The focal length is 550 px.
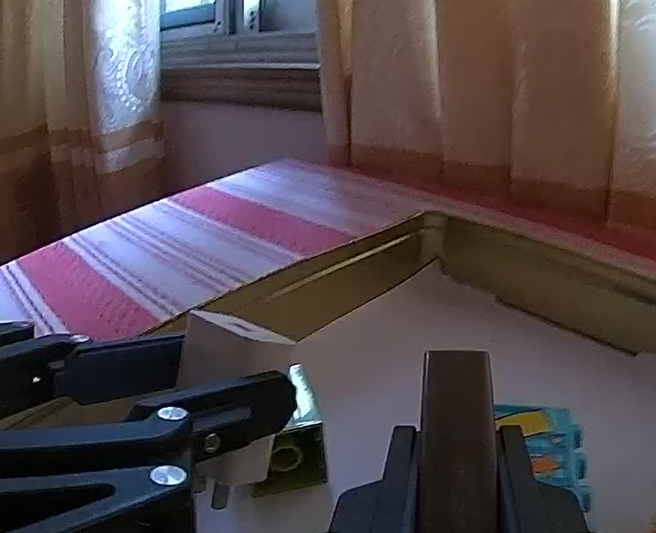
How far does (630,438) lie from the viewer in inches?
7.95

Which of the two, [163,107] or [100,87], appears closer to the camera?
[100,87]

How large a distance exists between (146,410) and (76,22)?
0.894 metres

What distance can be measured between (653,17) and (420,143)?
0.866ft

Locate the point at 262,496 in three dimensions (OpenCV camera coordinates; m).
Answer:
(-0.028, 0.087, 0.198)

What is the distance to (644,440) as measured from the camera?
198 millimetres

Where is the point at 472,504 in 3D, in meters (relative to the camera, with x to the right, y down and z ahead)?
(0.026, 0.045, 0.094)

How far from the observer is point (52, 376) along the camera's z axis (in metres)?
0.152

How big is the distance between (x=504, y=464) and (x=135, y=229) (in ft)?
1.471

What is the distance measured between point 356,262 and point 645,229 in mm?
260

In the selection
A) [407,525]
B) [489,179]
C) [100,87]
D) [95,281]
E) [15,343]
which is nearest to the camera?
[407,525]

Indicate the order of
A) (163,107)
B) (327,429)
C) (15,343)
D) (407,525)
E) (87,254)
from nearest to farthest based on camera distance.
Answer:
1. (407,525)
2. (15,343)
3. (327,429)
4. (87,254)
5. (163,107)

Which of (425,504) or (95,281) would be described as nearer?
(425,504)

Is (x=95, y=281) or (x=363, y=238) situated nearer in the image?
(x=363, y=238)

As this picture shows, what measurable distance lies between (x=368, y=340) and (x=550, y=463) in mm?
140

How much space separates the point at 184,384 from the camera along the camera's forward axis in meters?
0.176

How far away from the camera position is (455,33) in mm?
444

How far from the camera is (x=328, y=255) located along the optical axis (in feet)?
0.932

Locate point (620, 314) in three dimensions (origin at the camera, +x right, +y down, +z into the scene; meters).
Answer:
(0.152, 0.024, 0.255)

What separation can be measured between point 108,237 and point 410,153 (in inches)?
12.08

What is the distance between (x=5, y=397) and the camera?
14.2cm

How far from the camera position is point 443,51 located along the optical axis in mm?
459

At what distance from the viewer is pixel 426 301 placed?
1.042 ft
